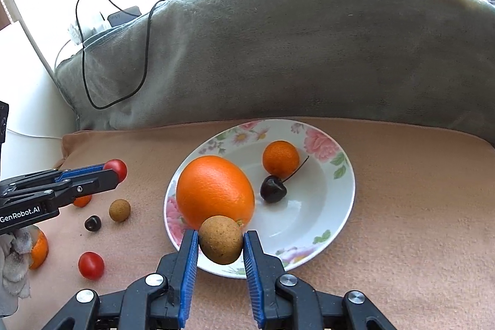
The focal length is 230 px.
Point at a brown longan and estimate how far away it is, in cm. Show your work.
Location: (221, 244)
Edge pixels: (220, 215), (220, 264)
Size in pixels = 264 - 215 = 49 px
Actual size ≈ 2.6 cm
Distance from the camera = focal length · actual size / size in pixels = 230 · 2.6 / 49 = 12.2 cm
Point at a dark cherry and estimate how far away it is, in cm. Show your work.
Location: (273, 188)
Edge pixels: (263, 199), (281, 180)
Size in pixels = √((281 - 263)² + (199 - 180)²) = 26 px
Actual size ≈ 2.4 cm
Distance from the camera = focal length · actual size / size in pixels = 230 · 2.4 / 26 = 21.2 cm
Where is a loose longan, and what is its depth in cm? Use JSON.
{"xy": [120, 210], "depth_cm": 26.0}
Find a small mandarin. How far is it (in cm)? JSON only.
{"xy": [280, 158], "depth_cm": 20.8}
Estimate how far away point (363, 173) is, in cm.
19.5
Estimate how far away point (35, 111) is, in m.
0.392
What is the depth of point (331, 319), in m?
0.061
